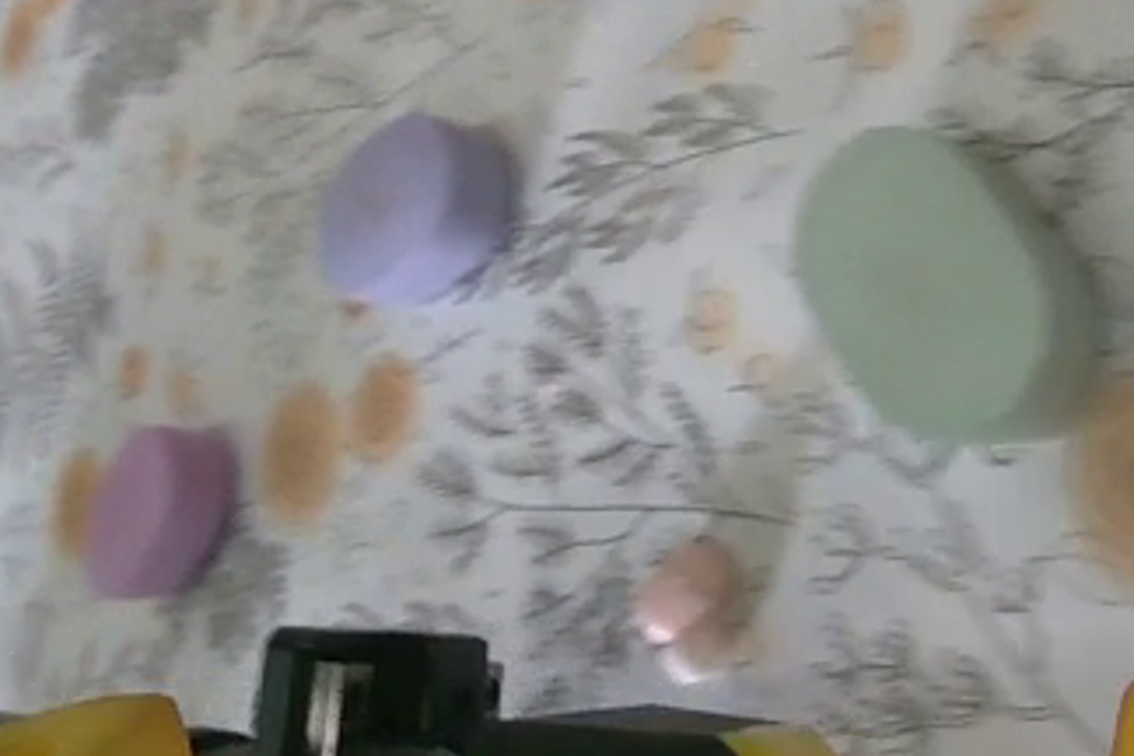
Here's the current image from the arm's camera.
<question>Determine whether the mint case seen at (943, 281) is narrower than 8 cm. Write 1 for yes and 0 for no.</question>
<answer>1</answer>
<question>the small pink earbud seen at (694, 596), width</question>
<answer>About 2.4 cm</answer>
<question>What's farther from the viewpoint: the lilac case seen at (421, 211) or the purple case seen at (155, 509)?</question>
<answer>The purple case</answer>
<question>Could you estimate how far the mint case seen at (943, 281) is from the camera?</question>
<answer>About 22.7 cm</answer>
